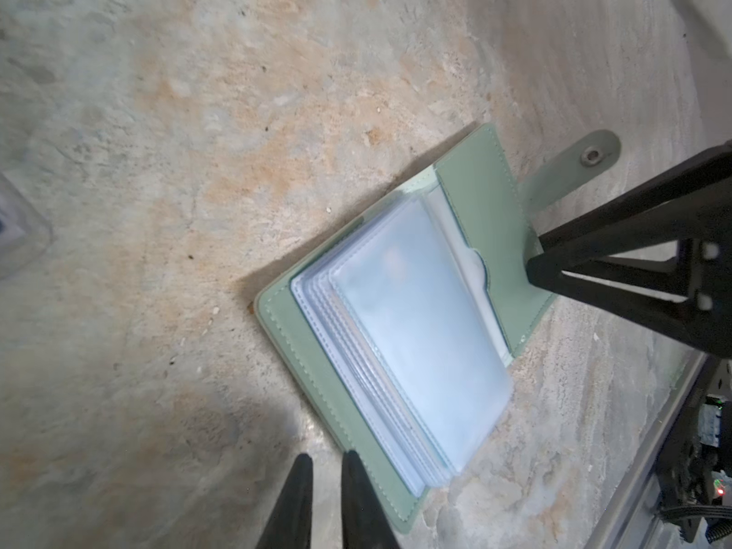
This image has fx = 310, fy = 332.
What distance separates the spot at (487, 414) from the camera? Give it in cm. Around 14.1 cm.
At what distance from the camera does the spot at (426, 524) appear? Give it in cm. Somewhere near 13.6 cm.
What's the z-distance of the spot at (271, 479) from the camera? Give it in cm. It's roughly 9.7 cm from the lens.
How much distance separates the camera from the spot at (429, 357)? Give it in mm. Close to 124 mm.
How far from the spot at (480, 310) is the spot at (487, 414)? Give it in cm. I'd say 4.5 cm.
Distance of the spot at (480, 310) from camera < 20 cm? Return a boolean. true
